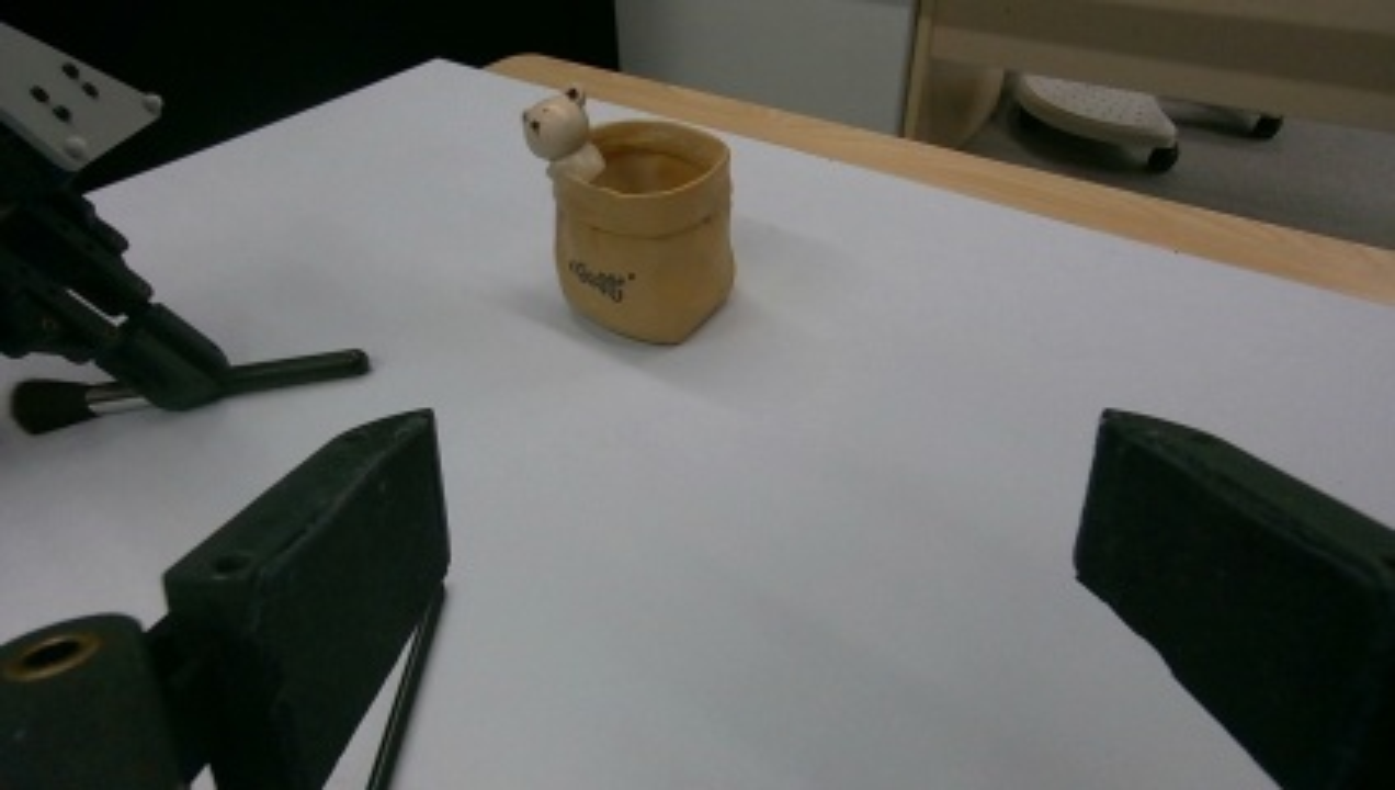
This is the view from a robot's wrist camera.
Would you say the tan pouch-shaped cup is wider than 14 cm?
No
